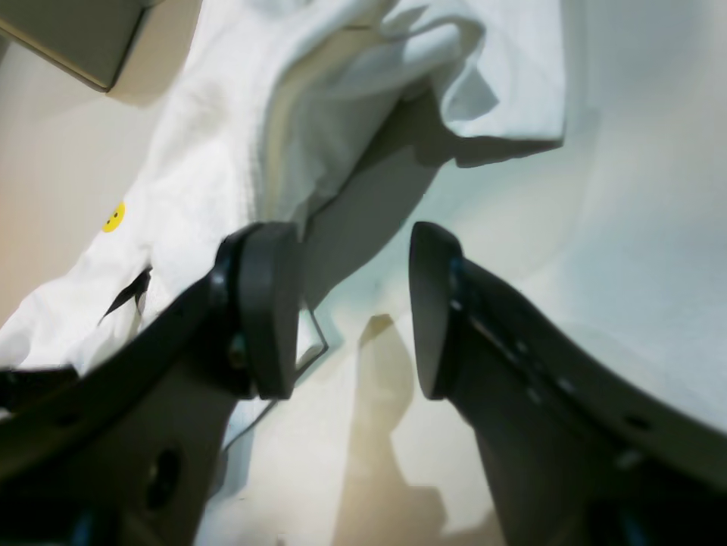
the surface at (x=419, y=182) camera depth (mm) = 187
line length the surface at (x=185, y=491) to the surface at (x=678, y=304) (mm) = 139
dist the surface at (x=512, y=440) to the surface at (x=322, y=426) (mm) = 123
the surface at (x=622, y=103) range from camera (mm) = 148
